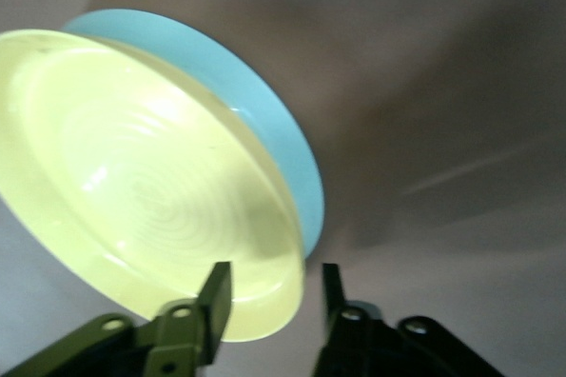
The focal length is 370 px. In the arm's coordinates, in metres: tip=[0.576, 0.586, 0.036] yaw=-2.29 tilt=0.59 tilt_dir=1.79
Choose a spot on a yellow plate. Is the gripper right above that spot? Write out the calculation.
Yellow plate: at (126, 168)
Where the gripper would land: (291, 258)
Error right in the picture ≈ -0.091 m
Error up in the picture ≈ 0.029 m
Picture right, in the arm's axes = (cos(yaw), sin(yaw)) = (cos(-2.29), sin(-2.29)) = (-0.659, -0.752)
Picture up, in the arm's axes = (-sin(yaw), cos(yaw)) = (0.752, -0.659)
Move = error right × picture right + error up × picture up = -0.091 × (-0.659, -0.752) + 0.029 × (0.752, -0.659) = (0.082, 0.049) m
New position = tip + move = (0.576, 0.586) + (0.082, 0.049) = (0.658, 0.635) m
Length of the move = √(0.082² + 0.049²) = 0.096 m
Lined up (within 0.02 m)? 0.096 ≥ 0.02, so no
